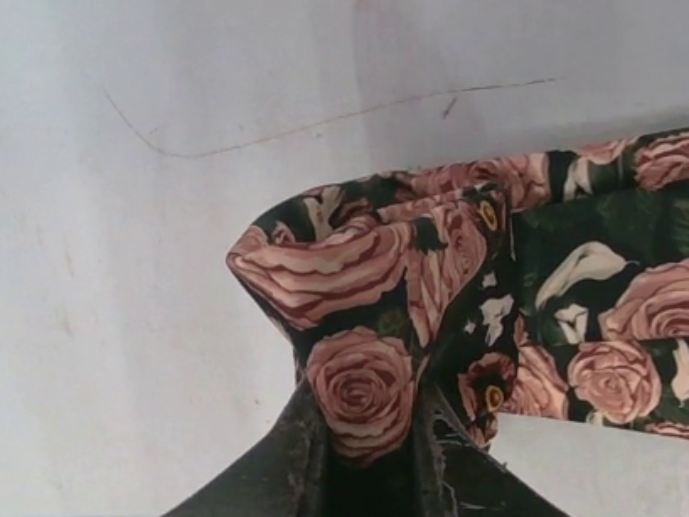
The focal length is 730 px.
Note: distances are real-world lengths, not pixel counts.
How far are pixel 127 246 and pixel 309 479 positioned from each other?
0.20 m

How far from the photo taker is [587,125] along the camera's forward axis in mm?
164

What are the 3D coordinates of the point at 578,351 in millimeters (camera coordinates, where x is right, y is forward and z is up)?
(57, 170, -22)

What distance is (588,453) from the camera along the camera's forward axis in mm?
180

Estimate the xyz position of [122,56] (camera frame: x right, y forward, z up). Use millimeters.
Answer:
(-75, 256, 68)

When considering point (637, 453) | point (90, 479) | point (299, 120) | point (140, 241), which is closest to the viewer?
point (637, 453)

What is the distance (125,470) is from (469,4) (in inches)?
9.54

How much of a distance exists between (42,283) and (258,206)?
13.8 cm

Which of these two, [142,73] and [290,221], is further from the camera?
[142,73]

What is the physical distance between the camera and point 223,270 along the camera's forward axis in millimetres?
249

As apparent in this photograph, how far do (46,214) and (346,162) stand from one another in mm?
158

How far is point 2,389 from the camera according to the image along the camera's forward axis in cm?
36.7

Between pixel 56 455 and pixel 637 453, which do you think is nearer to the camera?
pixel 637 453

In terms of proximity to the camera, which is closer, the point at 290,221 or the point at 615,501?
the point at 290,221

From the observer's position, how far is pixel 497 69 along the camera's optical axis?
0.17 meters

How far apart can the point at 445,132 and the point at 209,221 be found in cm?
9.6

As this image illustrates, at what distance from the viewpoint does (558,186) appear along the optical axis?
166mm

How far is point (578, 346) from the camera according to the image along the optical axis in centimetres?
17.0

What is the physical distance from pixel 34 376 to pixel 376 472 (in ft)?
0.90

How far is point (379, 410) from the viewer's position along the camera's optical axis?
0.369 feet

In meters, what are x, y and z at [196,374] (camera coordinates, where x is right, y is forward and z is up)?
(-0.055, 0.270, -0.044)

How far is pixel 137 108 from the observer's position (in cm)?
25.7

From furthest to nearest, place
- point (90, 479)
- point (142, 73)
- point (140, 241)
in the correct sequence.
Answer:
point (90, 479) → point (140, 241) → point (142, 73)
